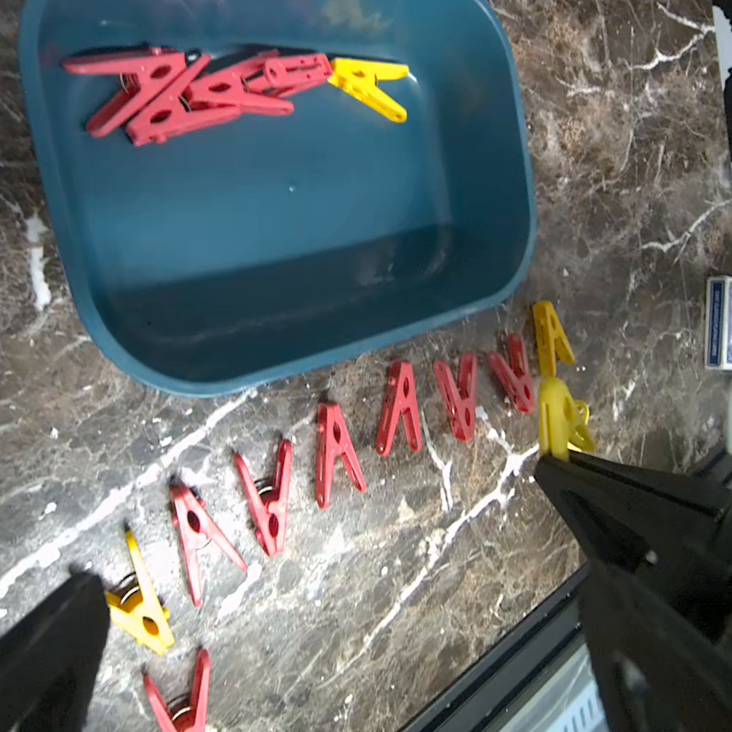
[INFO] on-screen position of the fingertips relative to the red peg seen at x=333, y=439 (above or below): Below.
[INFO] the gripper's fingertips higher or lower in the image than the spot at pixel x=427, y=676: Higher.
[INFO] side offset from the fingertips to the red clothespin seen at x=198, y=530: 6.9 centimeters to the left.
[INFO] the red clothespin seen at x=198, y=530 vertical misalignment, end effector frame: 11.2 centimeters down.
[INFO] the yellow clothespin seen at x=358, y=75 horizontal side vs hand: Right.
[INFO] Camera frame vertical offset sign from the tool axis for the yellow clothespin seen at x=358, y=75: Up.
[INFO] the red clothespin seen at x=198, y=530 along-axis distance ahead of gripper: 10.9 centimeters.
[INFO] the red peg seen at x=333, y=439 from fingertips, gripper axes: 0.3 centimeters to the left, 9.9 centimeters down, 15.7 centimeters forward.
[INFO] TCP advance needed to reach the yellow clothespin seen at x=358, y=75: 25.8 centimeters.
